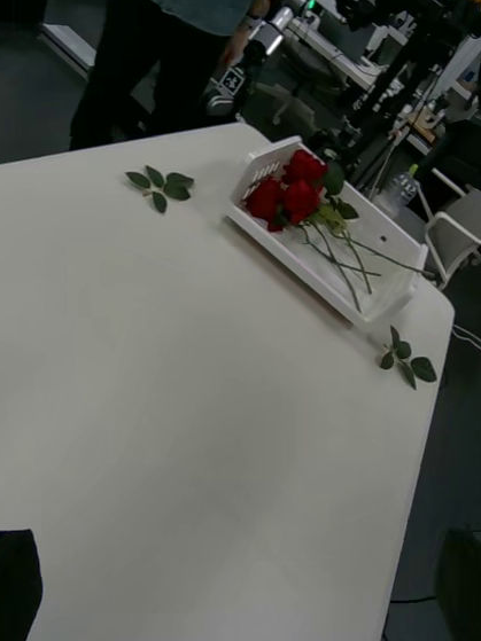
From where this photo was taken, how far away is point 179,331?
59.0 cm
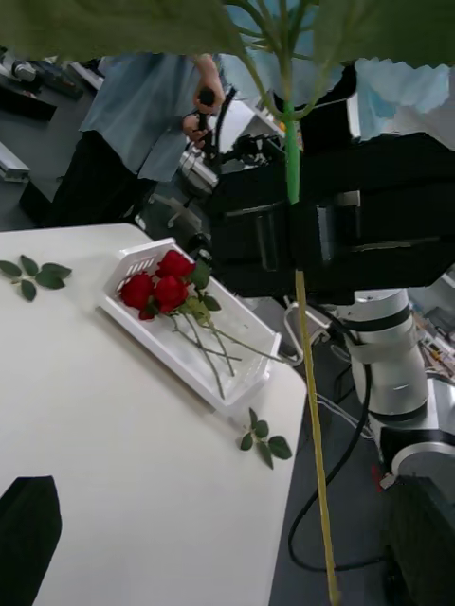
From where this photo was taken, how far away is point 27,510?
8.9 cm
